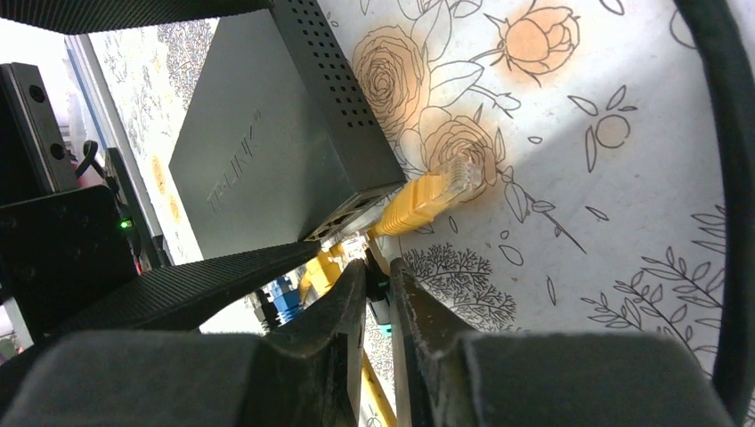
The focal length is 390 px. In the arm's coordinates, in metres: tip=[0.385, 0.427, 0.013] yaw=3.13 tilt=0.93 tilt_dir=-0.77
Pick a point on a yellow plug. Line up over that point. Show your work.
Yellow plug: at (434, 193)
Where the gripper would land: (379, 265)
Error right in the picture ≈ 0.029 m
Error up in the picture ≈ 0.033 m
Picture right, in the arm's axes = (cos(yaw), sin(yaw)) = (cos(3.13), sin(3.13)) = (-1.000, 0.012)
Picture up, in the arm's axes = (-sin(yaw), cos(yaw)) = (-0.012, -1.000)
Move = error right × picture right + error up × picture up = 0.029 × (-1.000, 0.012) + 0.033 × (-0.012, -1.000) = (-0.029, -0.033) m
Target = tip + move = (0.385, 0.427) + (-0.029, -0.033) = (0.356, 0.394) m
Distance to move = √((-0.029)² + (-0.033)²) = 0.044 m
Lined up to begin with (within 0.02 m)? 0.044 ≥ 0.02, so no
